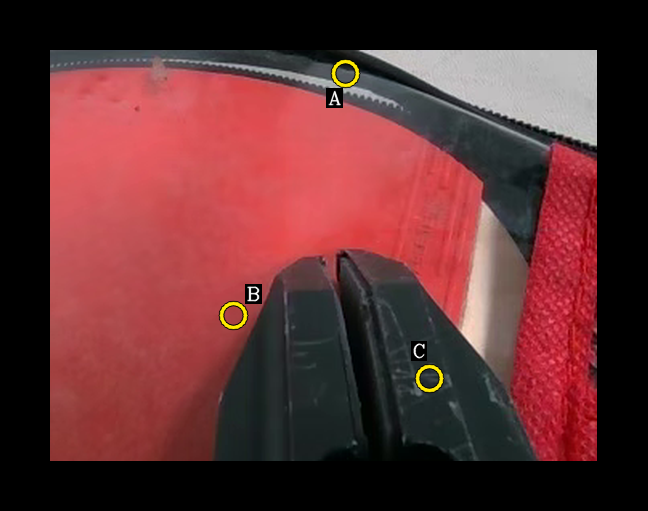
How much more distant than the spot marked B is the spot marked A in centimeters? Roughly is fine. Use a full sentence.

The extra depth of the spot marked A over the spot marked B is 3 centimeters.

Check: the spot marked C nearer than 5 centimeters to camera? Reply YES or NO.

NO.

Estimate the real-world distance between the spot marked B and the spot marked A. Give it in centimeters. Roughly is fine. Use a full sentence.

The segment joining the spot marked B and the spot marked A has a length of 6 centimeters.

